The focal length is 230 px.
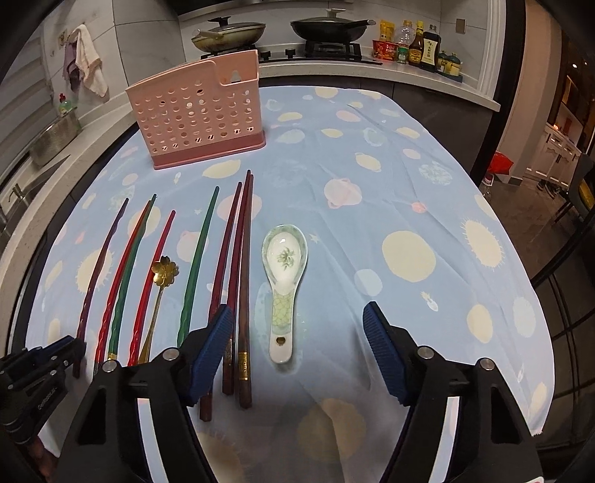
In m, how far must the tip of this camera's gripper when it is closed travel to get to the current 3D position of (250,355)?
0.053

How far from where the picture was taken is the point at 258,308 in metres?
0.166

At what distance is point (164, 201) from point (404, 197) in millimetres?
283

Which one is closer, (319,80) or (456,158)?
(319,80)

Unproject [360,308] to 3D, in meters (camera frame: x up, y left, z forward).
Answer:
(-0.044, -0.046, 0.163)

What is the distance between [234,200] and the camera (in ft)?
0.771

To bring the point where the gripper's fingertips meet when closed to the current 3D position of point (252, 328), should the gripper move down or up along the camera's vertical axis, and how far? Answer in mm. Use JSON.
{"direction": "down", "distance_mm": 21}

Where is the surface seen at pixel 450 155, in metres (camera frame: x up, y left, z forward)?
(0.161, -0.258, 0.307)

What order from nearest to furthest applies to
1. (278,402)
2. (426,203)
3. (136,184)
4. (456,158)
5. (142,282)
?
(278,402), (142,282), (426,203), (136,184), (456,158)

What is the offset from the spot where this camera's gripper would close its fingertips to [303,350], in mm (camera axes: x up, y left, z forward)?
(-33, -2, 18)

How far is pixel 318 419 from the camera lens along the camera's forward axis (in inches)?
4.61

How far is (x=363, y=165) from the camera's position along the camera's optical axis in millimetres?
269

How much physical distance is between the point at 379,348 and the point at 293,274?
100mm

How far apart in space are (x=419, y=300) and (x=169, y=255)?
0.227 metres

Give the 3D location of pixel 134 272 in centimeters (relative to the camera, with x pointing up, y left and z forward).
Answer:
(-2.3, 16.3, 18.5)

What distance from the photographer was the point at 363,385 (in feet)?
0.423

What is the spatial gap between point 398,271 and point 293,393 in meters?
0.126

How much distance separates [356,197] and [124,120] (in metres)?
0.615

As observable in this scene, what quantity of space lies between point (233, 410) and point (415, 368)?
0.389 feet

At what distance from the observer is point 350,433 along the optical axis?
10.9 cm

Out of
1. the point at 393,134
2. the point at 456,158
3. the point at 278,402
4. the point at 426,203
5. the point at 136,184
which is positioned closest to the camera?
the point at 278,402

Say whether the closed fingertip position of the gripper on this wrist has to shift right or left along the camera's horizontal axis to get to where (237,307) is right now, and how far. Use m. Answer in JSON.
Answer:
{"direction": "left", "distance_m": 0.048}

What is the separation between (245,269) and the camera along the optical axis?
0.185 m

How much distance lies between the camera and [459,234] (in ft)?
0.660

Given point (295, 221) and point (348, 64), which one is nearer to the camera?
point (295, 221)

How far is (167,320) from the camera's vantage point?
0.524 feet

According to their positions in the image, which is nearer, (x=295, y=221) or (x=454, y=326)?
(x=454, y=326)
